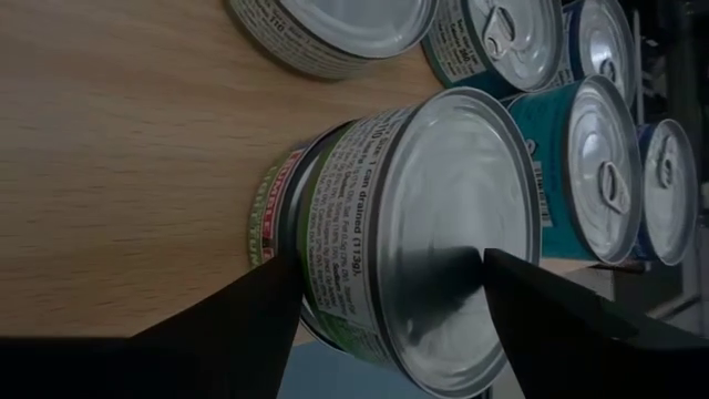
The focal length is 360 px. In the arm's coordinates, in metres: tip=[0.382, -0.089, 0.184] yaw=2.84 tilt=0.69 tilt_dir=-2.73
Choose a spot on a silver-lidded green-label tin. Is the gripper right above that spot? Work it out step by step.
Silver-lidded green-label tin: pixel (427, 226)
Going straight down, the gripper lands at: (391, 262)
Offset right in the image: about -0.002 m
Offset up in the image: about 0.010 m
Image right, in the arm's axes = (cos(yaw), sin(yaw)) = (cos(2.84), sin(2.84)) = (-0.955, 0.297)
Image up, in the arm's axes = (-sin(yaw), cos(yaw)) = (-0.297, -0.955)
Move = offset right * image right + offset up * image up = -0.002 * (-0.955, 0.297) + 0.010 * (-0.297, -0.955) = (-0.001, -0.010) m
New position = tip + move = (0.382, -0.089) + (-0.001, -0.010) = (0.381, -0.099) m
Distance to move = sqrt((-0.001)^2 + (-0.010)^2) = 0.010 m
Lined up (within 0.02 m)? 0.010 < 0.02, so yes
